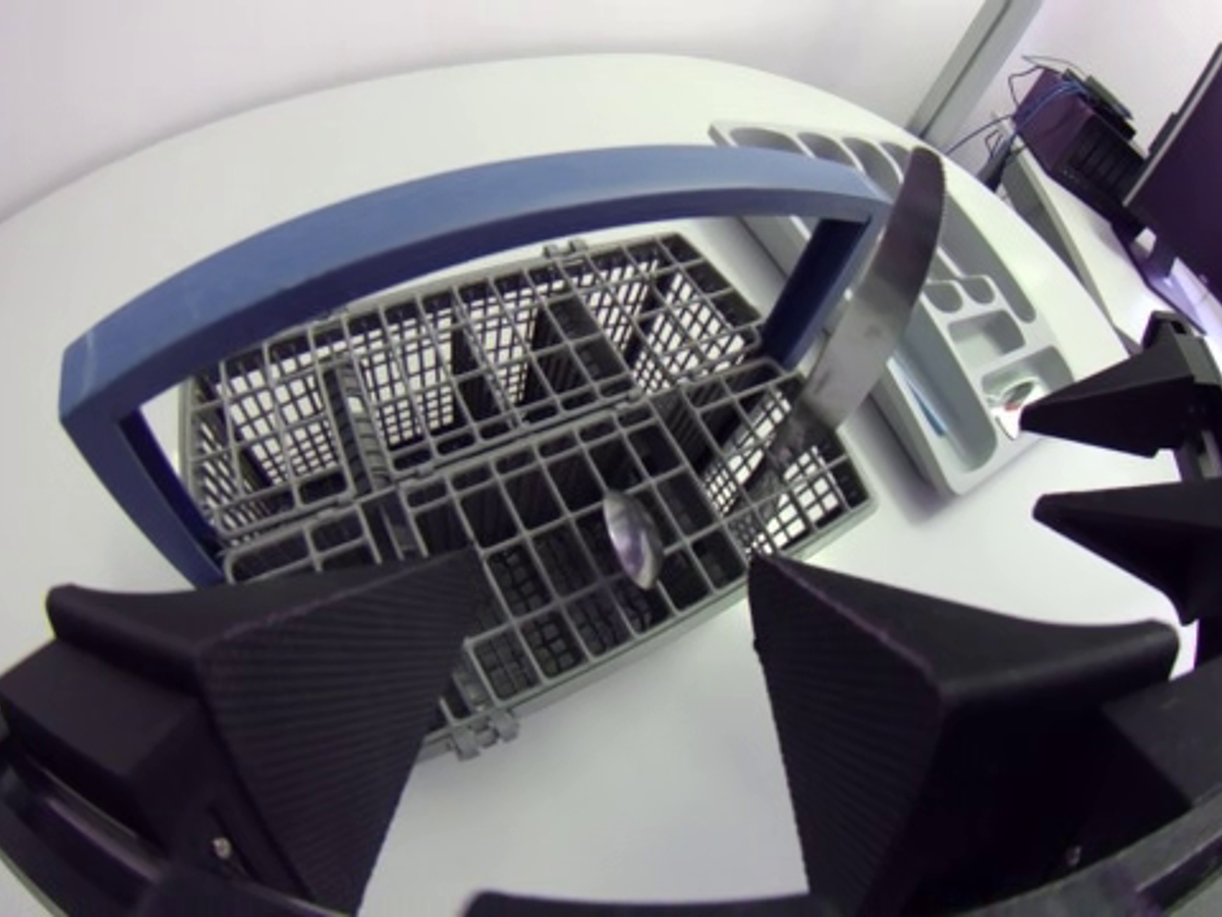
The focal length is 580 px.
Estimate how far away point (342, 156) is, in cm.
39.7
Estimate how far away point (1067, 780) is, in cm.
2.8
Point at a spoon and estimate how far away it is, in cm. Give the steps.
Pixel: (627, 541)
Opposite edges: (615, 493), (654, 584)
Span in pixels = sqrt((654 - 615)^2 + (584 - 493)^2) = 99 px
Actual span: about 2.8 cm
Depth = focal length * actual span / span in pixels = 580 * 2.8 / 99 = 16.4 cm
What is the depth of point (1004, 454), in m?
0.371
